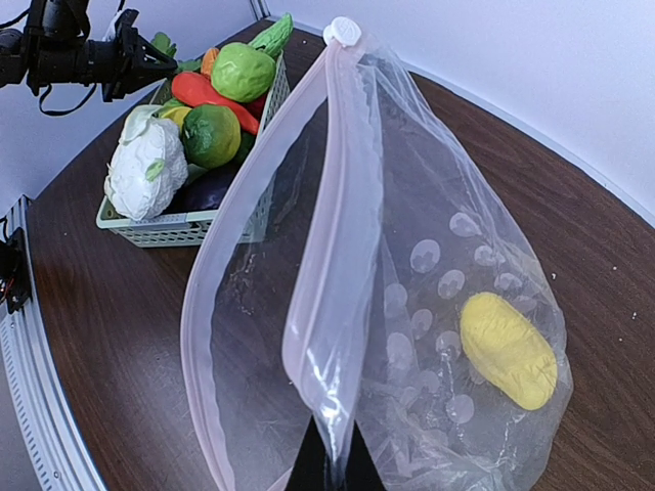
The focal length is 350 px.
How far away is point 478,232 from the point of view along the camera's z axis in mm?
356

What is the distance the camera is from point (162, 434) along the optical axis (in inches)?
12.09

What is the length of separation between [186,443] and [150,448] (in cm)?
5.1

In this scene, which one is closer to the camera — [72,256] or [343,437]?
[343,437]

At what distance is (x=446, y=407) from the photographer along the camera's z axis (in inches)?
10.99

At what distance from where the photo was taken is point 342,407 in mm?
78

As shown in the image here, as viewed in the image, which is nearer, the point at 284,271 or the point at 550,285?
the point at 550,285

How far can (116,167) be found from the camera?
1.045ft

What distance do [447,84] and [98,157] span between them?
2.107 ft

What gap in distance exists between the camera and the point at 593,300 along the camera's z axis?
0.961 feet

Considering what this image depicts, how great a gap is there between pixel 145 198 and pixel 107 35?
28.3 cm

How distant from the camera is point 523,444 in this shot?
9.93 inches

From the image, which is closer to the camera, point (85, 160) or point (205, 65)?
point (205, 65)

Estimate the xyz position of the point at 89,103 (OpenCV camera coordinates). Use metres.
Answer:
(-0.510, -0.293, 0.564)

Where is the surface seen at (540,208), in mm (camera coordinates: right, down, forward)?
(242, -41, 353)

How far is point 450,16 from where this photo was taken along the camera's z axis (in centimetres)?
39.3

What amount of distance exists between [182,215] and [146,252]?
14.2 centimetres
